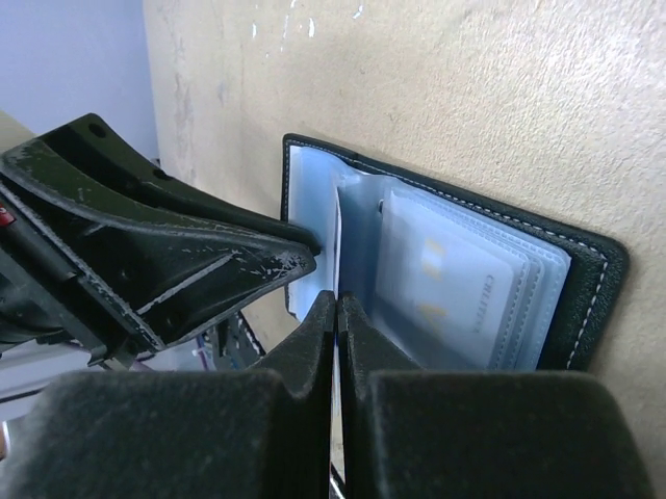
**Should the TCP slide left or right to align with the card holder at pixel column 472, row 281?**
Right for the card holder at pixel column 472, row 281.

